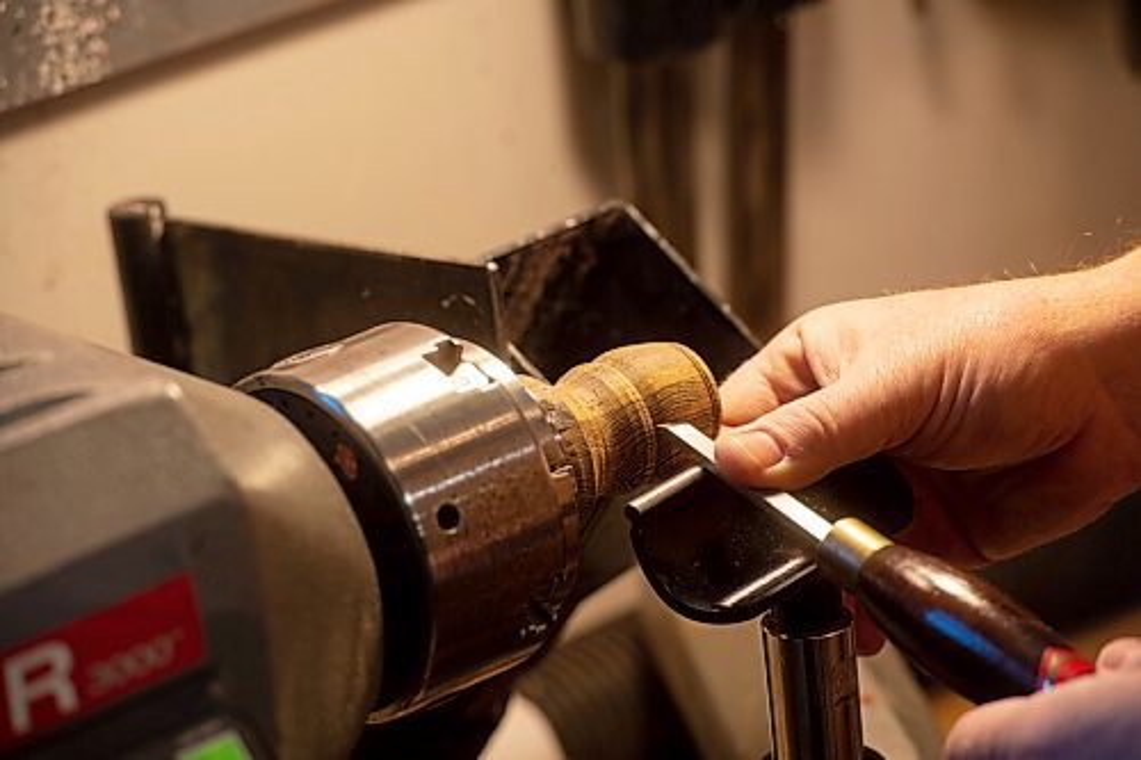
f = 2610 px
The scene depth at the turning chisel is 0.926 meters.
The Euclidean distance from the surface at (820, 370) to the turning chisel seen at (923, 599) measures 0.276 meters.
The 3D distance between the surface at (83, 553) and the surface at (300, 320) comes to 0.438 meters.
Looking through the camera, the surface at (217, 256) is about 1.342 meters away.
The surface at (300, 320) appears at a camera distance of 1.291 meters.
